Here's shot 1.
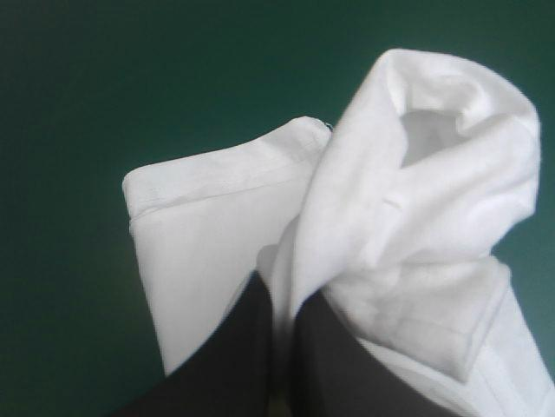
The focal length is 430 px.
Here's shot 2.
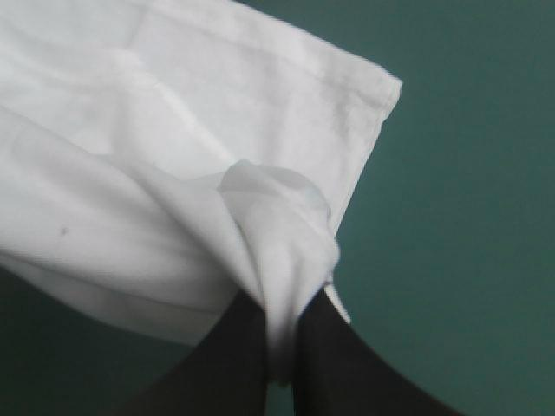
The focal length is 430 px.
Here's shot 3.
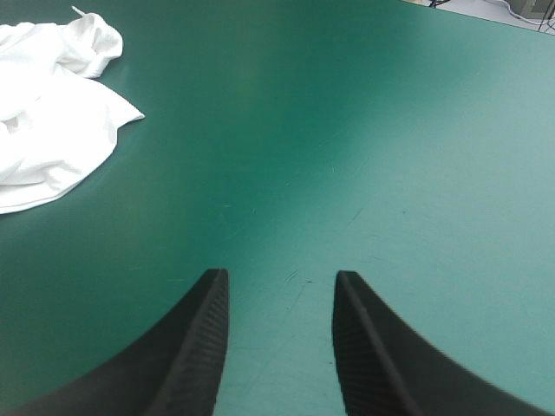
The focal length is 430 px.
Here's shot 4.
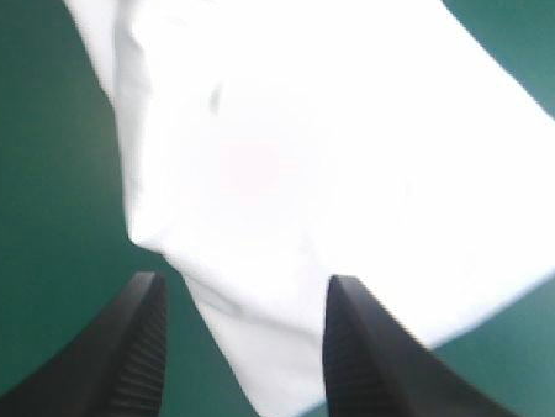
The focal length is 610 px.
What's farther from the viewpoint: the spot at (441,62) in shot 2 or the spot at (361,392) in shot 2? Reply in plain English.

Between the spot at (441,62) in shot 2 and the spot at (361,392) in shot 2, the object deeper in the scene is the spot at (441,62) in shot 2.

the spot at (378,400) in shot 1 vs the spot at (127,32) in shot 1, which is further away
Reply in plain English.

In terms of distance to the camera, between the spot at (378,400) in shot 1 and the spot at (127,32) in shot 1 the larger belongs to the spot at (127,32) in shot 1.

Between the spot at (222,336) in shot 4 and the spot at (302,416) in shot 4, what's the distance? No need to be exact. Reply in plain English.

Taking depth into account, the spot at (222,336) in shot 4 and the spot at (302,416) in shot 4 are 47 mm apart.

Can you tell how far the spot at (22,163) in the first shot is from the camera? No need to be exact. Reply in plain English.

Seen from the camera, the spot at (22,163) in the first shot lies at a depth of 282 mm.

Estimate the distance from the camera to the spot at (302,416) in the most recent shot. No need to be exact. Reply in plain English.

The estimated depth of the spot at (302,416) in the most recent shot from the camera is 266 mm.

